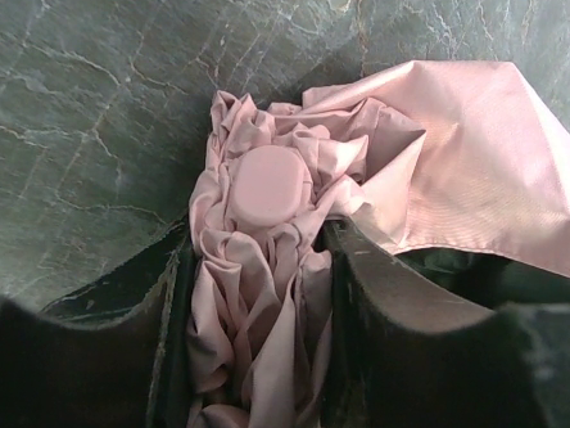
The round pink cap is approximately 1.5 centimeters in width.
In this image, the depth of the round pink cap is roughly 11.0 centimeters.
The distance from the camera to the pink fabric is 13.5 centimeters.
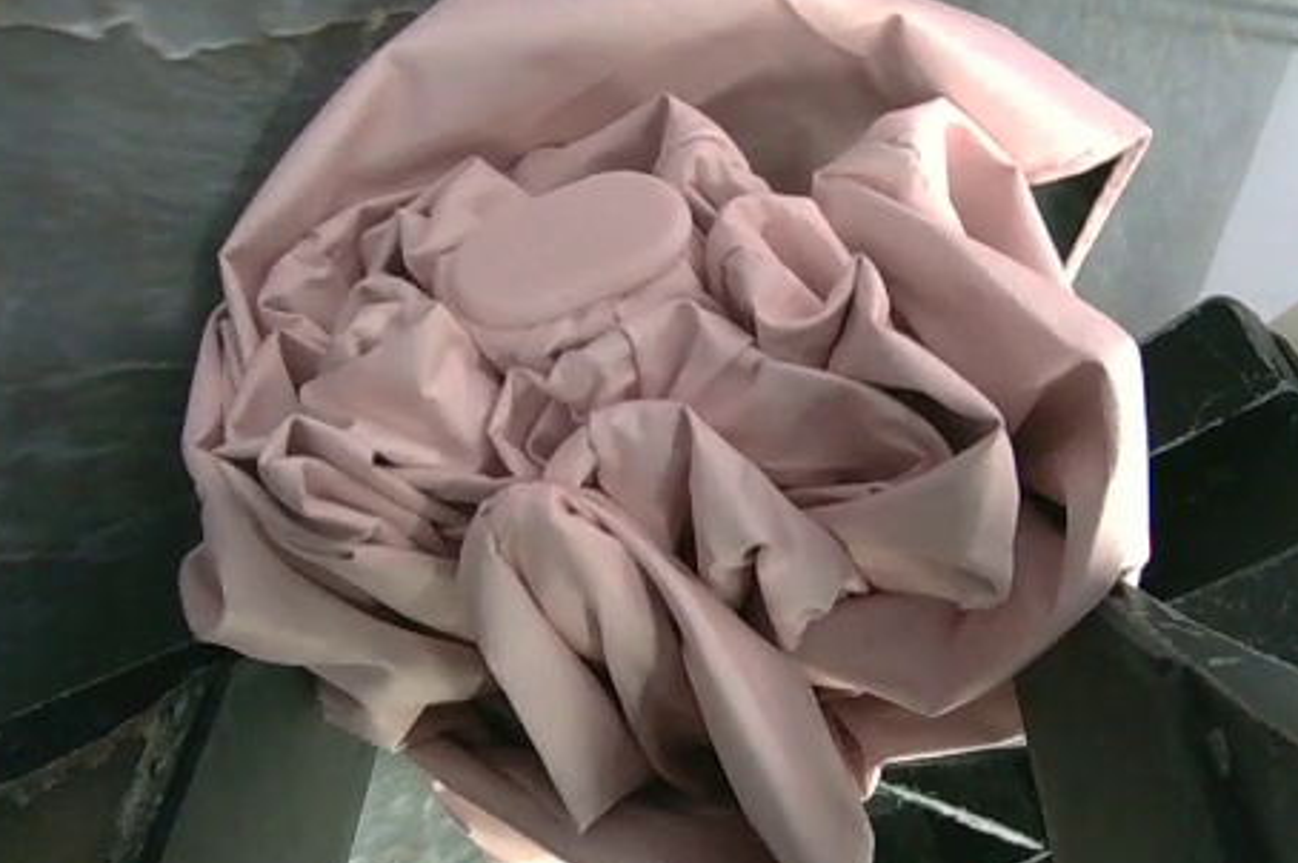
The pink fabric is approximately 8.7 centimeters in width.
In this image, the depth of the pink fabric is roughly 9.9 centimeters.
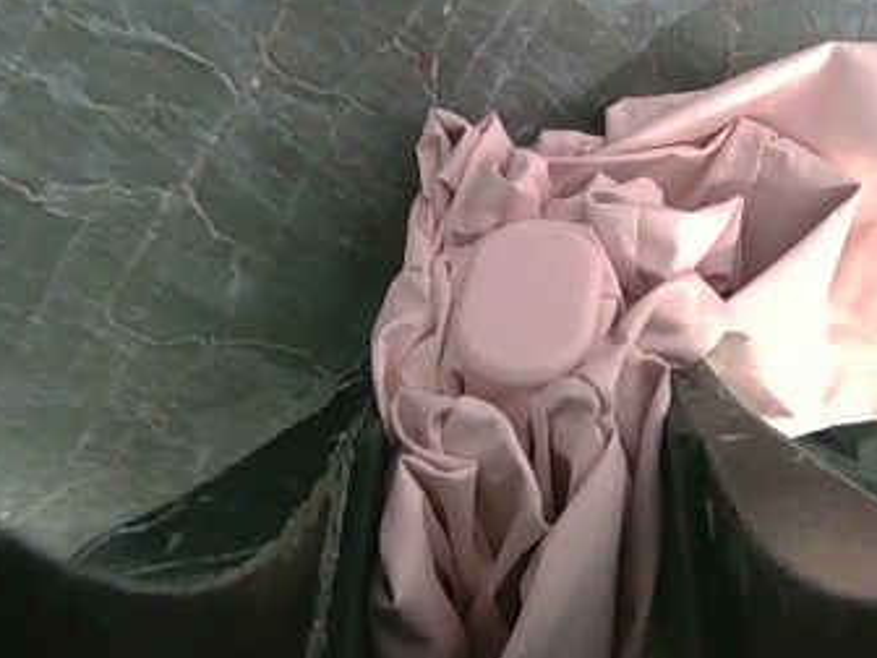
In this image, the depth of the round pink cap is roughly 11.1 centimeters.
